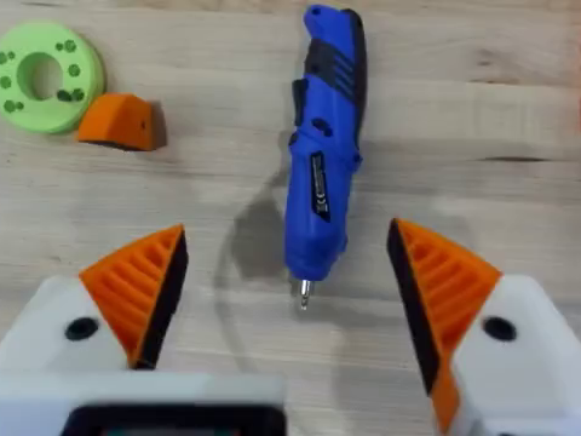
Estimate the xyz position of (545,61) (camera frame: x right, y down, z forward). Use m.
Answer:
(0.201, -0.124, 0.354)

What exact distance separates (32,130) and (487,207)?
0.372 metres

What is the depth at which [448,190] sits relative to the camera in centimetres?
36.2

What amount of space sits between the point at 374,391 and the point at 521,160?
22.4 cm

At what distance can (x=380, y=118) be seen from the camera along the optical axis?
36.0 cm

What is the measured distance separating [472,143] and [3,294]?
41.8 cm

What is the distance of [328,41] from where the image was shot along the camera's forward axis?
321 millimetres

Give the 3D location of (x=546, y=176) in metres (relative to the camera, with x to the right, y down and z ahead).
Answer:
(0.205, -0.034, 0.360)

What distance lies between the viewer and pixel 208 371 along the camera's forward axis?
38.2cm

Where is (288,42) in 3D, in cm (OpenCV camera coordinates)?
(-0.2, -14.2, 35.7)

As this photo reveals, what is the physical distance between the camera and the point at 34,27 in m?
0.343

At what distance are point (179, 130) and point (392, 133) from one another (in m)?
0.175

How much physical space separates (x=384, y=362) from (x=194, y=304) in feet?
0.548

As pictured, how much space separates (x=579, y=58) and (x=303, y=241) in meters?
0.262

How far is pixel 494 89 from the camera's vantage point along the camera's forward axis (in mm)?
356

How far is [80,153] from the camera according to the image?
14.50 inches

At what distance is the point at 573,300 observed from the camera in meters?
0.366

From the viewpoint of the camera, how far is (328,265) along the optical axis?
0.334 meters
